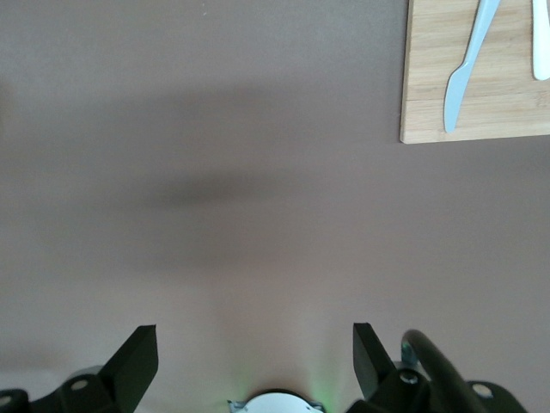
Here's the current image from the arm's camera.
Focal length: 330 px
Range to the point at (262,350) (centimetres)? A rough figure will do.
60
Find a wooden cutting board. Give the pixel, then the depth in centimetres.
(430,87), 40 cm
